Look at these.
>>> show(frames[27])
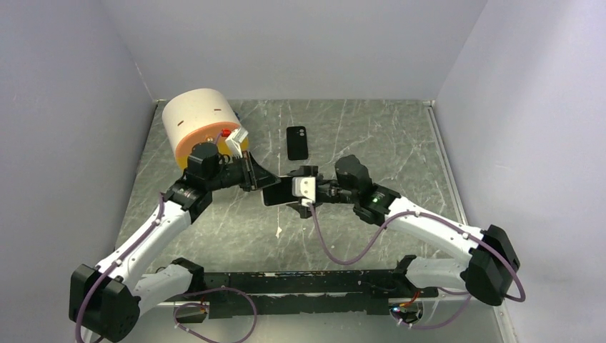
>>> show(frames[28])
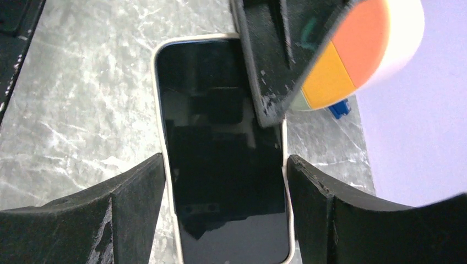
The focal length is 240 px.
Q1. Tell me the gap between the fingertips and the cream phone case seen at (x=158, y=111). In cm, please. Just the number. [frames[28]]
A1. 5.1

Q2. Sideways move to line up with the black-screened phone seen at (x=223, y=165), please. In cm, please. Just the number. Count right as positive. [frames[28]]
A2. -0.3

